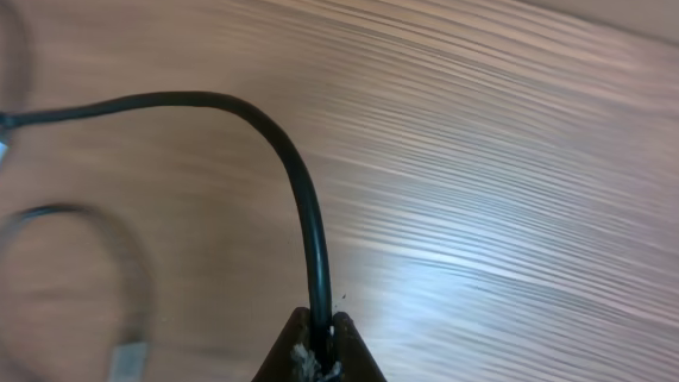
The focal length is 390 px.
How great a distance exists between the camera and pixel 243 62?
9.67 inches

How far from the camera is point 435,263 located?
23.4cm

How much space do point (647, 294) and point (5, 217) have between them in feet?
1.30

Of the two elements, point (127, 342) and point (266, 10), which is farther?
point (266, 10)

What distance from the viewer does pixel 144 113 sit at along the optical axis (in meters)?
0.24

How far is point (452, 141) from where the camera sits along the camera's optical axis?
24.2 centimetres

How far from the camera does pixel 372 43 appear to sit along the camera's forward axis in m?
0.25

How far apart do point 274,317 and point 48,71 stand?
215 mm

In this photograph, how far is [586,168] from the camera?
0.24 meters

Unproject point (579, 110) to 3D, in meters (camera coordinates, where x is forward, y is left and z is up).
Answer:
(0.244, -0.150, 0.050)

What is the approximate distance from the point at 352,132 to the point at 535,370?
0.18 metres

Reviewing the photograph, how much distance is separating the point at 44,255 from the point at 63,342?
0.05 meters

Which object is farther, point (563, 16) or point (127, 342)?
point (563, 16)

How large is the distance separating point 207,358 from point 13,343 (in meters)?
0.12

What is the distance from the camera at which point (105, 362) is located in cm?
22.5

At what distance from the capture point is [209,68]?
24.5 centimetres

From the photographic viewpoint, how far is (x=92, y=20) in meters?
0.25

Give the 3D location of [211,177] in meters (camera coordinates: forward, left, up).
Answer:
(0.237, 0.080, 0.008)

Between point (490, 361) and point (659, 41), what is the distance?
8.84 inches

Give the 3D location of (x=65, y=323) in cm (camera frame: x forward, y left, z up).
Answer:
(22.7, 16.7, -8.0)
